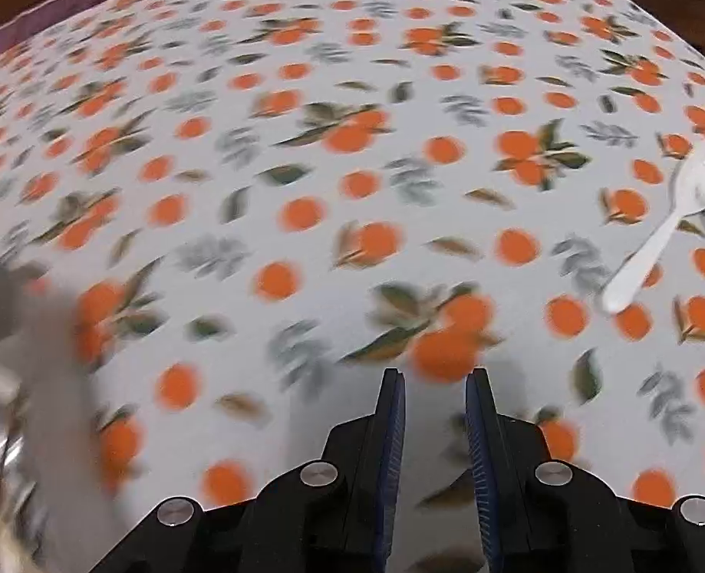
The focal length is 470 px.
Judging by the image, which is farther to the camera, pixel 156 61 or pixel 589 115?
pixel 156 61

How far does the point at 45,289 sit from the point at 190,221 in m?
0.10

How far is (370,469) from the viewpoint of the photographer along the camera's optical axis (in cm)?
8.7

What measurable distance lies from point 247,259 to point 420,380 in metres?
0.10

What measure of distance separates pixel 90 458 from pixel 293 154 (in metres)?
0.19

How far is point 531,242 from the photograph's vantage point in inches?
8.68

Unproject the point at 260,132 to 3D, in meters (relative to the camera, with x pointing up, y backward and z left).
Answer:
(0.093, -0.276, 0.059)

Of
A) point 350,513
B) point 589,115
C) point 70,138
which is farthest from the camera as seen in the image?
point 70,138

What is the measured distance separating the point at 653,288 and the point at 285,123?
0.23 m

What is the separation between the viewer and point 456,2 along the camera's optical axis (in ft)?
1.16

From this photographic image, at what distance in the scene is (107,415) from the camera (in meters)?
0.19

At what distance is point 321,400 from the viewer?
0.625ft

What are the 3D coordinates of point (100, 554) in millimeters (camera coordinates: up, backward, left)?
(-114, -159, 114)

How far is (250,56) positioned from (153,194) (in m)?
0.14

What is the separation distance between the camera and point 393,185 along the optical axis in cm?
24.5

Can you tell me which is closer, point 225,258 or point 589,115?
point 225,258

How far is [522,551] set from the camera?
64 millimetres

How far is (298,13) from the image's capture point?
357 mm

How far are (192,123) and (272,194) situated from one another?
95 millimetres

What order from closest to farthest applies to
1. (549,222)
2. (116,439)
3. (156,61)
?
(116,439)
(549,222)
(156,61)

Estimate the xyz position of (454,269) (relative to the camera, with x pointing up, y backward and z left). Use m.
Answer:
(0.008, -0.216, -0.047)

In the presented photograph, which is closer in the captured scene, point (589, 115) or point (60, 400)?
point (60, 400)

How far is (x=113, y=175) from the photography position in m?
0.27
